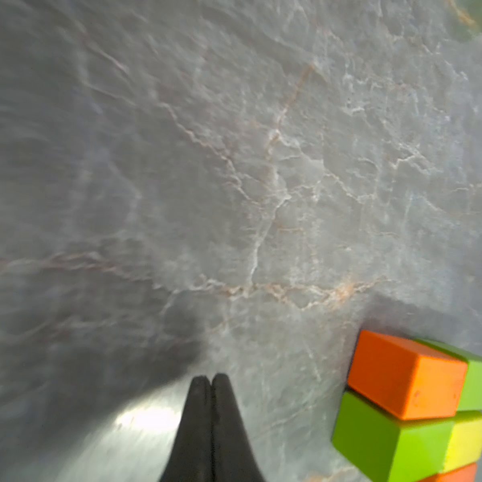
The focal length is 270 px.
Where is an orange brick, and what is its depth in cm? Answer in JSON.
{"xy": [404, 375], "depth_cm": 12.8}
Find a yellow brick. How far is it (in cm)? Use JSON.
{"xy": [468, 434], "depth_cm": 16.5}
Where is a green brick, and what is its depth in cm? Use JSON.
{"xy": [396, 450], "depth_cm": 12.6}
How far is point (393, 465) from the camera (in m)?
0.126
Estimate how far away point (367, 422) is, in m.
0.137
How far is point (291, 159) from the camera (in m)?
0.116
